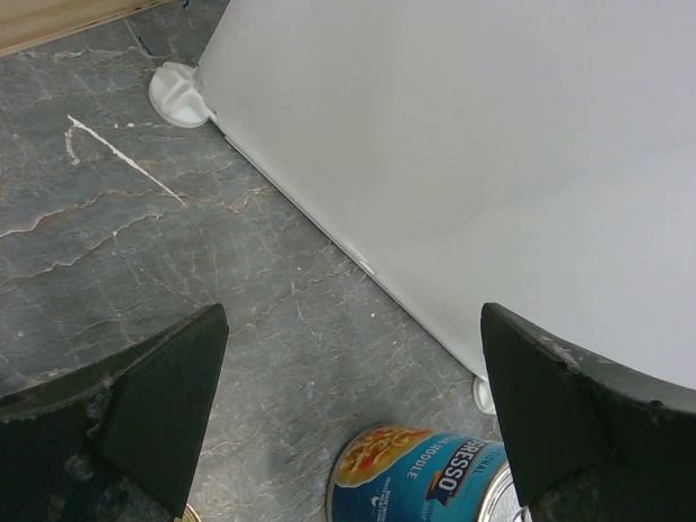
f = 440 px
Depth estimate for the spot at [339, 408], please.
About 272 mm.
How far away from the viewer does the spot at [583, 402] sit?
About 75 mm.
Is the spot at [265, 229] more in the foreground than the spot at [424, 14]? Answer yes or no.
No.
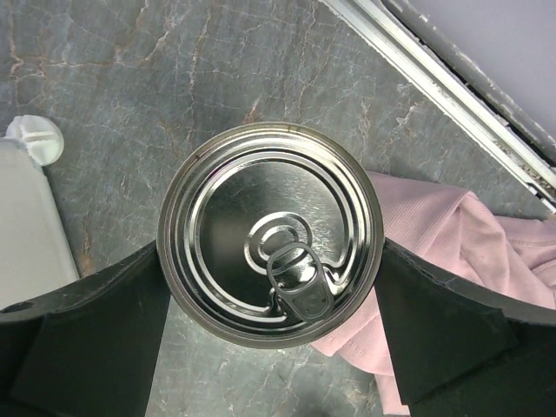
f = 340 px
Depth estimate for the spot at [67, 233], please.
About 258 mm.
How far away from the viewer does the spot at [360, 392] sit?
About 313 mm.
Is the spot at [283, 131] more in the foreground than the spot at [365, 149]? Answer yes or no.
Yes.
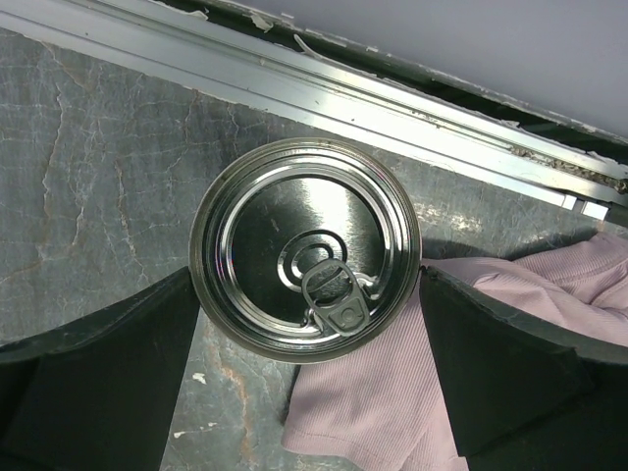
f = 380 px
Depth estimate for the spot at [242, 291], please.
About 138 mm.
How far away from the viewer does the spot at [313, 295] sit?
About 141 mm.
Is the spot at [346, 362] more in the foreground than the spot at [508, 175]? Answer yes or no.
Yes.
